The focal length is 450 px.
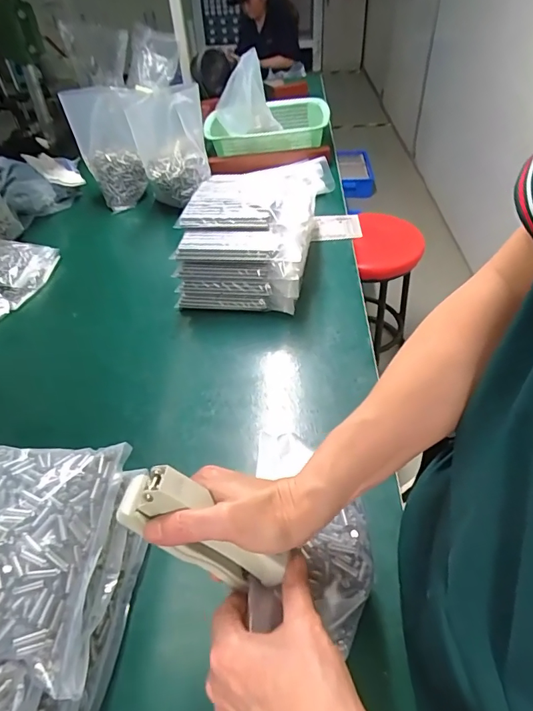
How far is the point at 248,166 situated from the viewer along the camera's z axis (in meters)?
1.06

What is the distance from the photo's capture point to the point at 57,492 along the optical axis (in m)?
0.36

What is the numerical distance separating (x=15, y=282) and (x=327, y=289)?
0.53 m

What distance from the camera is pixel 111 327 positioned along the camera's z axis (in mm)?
716

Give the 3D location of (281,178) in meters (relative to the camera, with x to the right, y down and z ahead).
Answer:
(0.035, -0.407, 1.045)

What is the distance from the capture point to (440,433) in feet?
0.99

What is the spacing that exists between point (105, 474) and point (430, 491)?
0.882 ft

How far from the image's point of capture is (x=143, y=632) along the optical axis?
0.40m

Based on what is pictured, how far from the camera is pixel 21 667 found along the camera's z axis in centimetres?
28.9

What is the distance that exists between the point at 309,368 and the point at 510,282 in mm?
362

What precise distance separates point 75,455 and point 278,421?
0.795 ft

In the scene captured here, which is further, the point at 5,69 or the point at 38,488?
the point at 5,69

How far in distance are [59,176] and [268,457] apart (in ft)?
3.06

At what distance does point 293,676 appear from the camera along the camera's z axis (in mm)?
232

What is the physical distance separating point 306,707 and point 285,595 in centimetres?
6.8

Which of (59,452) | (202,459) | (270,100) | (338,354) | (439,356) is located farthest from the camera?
(270,100)

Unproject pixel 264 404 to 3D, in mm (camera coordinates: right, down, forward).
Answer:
(-3, 62, 576)

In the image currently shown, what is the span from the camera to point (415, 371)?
293mm

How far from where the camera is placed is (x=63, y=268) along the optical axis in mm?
843

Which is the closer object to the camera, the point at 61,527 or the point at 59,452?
the point at 61,527

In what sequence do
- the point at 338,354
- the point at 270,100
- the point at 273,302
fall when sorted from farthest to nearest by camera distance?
the point at 270,100, the point at 273,302, the point at 338,354

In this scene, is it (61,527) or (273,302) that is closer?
(61,527)

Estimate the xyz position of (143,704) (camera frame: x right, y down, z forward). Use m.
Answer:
(-0.098, 0.279, 0.363)
